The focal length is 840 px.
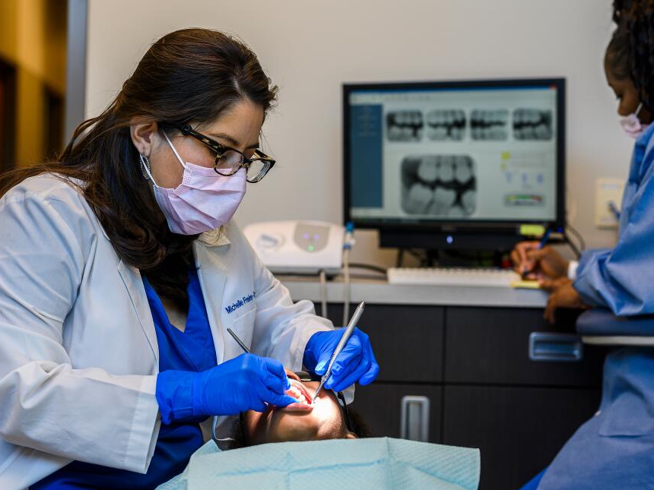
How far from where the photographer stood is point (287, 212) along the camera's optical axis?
2.48 meters

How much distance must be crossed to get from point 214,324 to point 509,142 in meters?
1.17

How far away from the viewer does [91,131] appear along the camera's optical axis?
51.3 inches

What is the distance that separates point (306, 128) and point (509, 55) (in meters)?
0.62

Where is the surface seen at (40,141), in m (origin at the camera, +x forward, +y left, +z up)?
(6.35, 2.16, 0.78)

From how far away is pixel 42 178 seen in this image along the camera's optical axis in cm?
119

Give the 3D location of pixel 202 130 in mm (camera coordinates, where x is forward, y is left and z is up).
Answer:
(1235, 183, 169)

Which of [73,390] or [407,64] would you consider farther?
[407,64]

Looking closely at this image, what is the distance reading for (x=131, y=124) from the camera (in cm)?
125

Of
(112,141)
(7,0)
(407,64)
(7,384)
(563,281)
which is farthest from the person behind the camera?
(7,0)

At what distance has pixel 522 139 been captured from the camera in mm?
2191

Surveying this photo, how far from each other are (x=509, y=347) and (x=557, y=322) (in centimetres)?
13

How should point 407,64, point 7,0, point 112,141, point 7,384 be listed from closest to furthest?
1. point 7,384
2. point 112,141
3. point 407,64
4. point 7,0

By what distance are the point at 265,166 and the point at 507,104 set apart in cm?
106

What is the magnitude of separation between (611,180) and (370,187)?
0.71m

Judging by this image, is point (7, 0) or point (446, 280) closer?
point (446, 280)

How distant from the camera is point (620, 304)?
1462mm

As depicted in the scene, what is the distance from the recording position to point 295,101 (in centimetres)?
247

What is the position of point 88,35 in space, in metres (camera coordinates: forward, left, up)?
(2.51, 0.71, 0.62)

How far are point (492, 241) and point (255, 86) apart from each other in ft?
3.62

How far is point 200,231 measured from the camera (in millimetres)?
1316

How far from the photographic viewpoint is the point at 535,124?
7.17 feet

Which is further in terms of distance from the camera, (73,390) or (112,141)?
(112,141)
